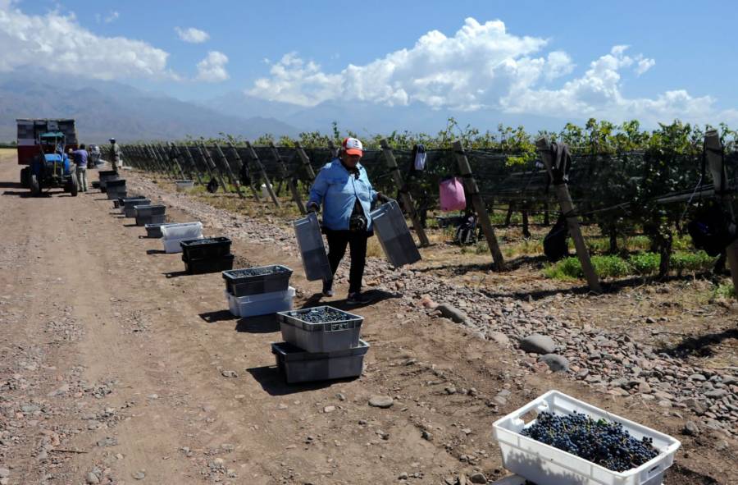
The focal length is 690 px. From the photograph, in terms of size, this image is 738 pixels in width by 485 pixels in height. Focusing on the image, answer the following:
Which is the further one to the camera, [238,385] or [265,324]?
[265,324]

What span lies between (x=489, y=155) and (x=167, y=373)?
8041 mm

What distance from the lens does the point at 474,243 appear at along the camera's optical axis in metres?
11.4

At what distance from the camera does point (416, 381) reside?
16.4ft

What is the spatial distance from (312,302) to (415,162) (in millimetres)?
3724

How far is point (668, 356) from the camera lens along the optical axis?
5.31m

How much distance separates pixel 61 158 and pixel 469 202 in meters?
14.4

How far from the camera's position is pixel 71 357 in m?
5.59

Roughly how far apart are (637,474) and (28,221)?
14.7m

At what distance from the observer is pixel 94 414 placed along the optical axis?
4434 mm

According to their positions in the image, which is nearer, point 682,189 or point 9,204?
point 682,189

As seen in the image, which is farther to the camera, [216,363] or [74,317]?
[74,317]

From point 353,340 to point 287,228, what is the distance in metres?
9.00

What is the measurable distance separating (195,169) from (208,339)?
83.7ft

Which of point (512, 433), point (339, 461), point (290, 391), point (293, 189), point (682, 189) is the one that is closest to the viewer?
point (512, 433)

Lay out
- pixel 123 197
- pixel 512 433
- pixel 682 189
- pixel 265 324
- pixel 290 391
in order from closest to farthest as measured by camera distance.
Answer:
pixel 512 433 < pixel 290 391 < pixel 265 324 < pixel 682 189 < pixel 123 197

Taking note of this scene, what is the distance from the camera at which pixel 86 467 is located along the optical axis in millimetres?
3754

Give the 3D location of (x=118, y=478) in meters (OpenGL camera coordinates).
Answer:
(-1.33, -1.25, -3.65)

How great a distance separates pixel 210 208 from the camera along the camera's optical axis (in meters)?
18.7

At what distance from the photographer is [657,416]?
13.6ft

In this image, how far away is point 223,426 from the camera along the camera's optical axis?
14.1 feet

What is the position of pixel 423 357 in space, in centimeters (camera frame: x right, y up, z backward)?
(43, -90, -541)

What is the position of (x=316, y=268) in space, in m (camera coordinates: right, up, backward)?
(-0.54, -0.27, -7.12)
